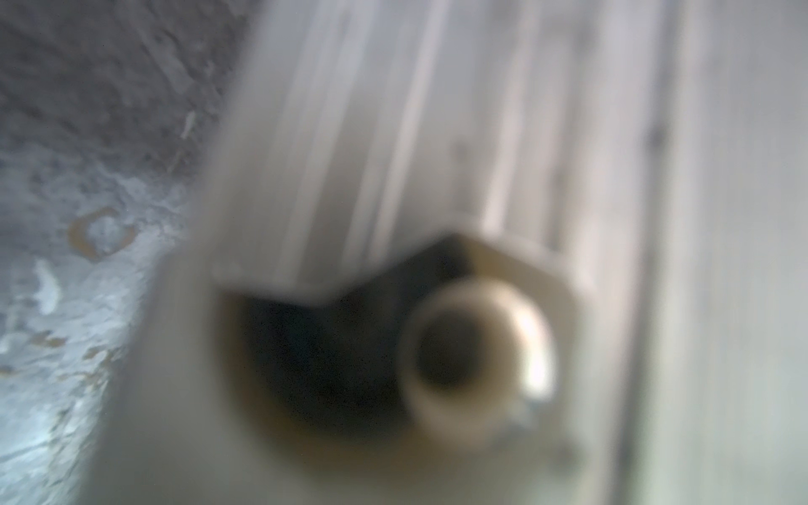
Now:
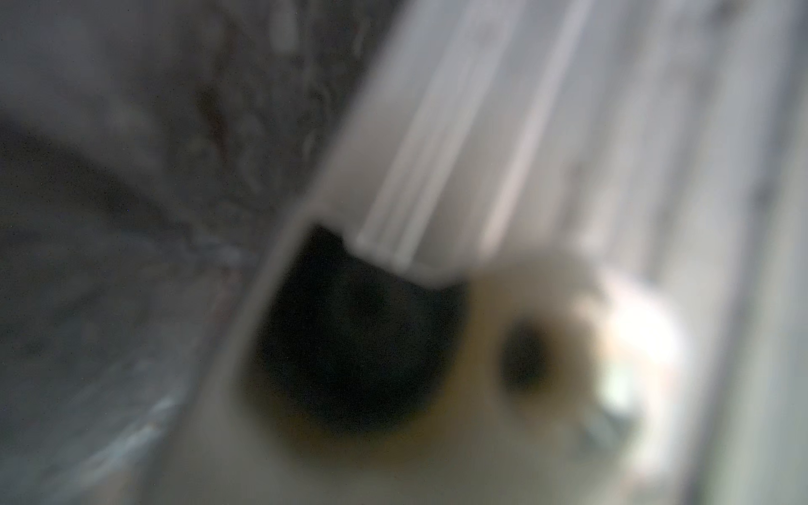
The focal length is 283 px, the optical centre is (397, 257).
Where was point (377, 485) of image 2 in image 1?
on the gripper
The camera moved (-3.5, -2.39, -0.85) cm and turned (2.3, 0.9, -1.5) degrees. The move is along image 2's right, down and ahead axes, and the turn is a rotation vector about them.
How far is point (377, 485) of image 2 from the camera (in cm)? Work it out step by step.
Match in image 1: it moves with the camera, so can't triangulate
Estimated depth ≈ 6.2 cm
